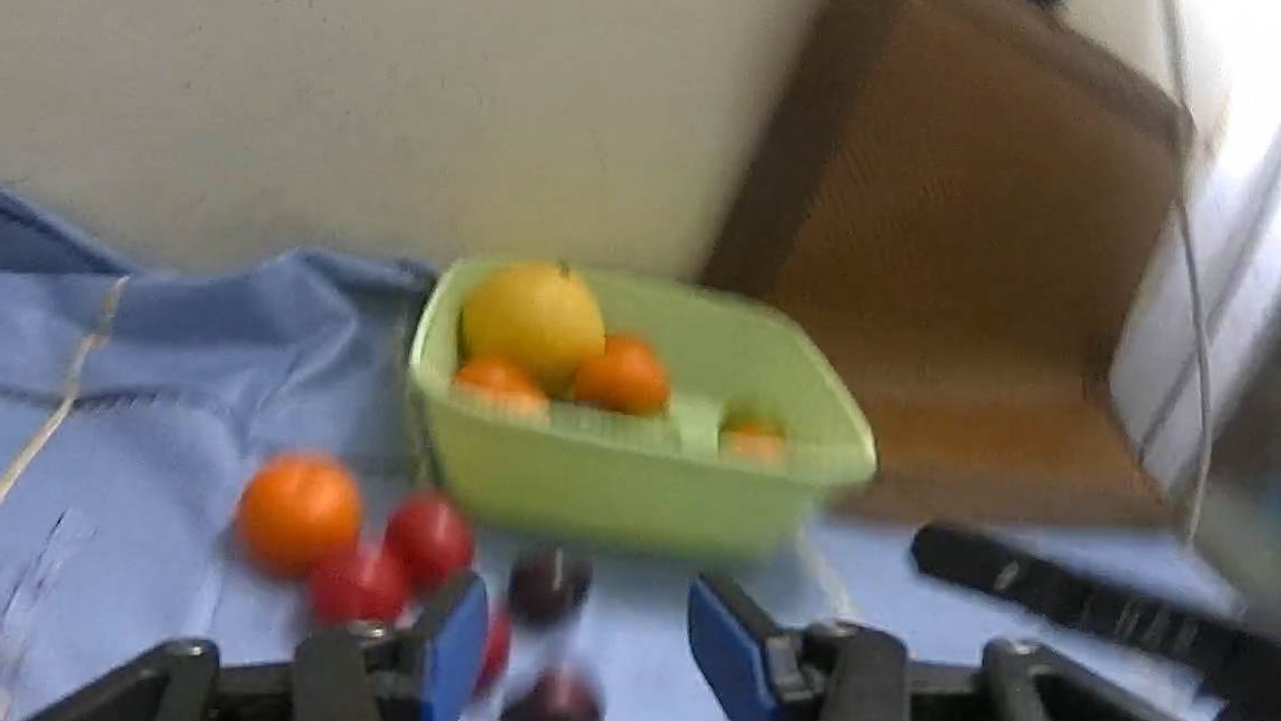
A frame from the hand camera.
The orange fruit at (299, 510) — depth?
23.0 cm

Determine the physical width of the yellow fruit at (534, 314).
6.2 cm

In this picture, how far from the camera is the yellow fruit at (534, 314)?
35.1 cm

